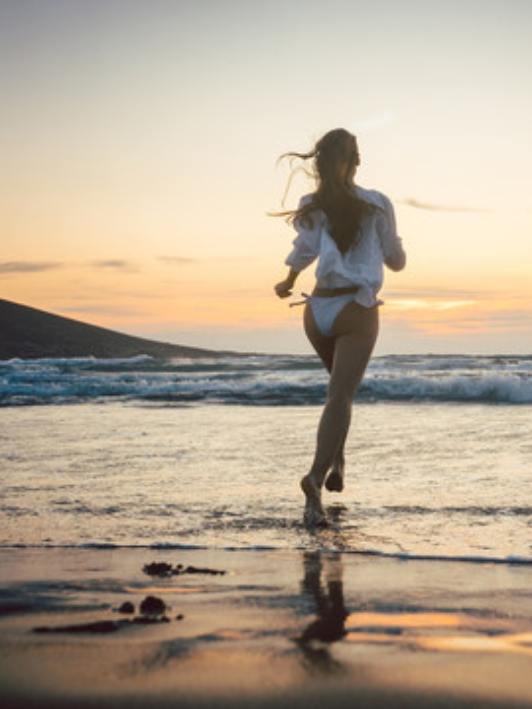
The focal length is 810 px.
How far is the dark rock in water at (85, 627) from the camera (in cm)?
190.0
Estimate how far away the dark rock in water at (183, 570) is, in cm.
269.1
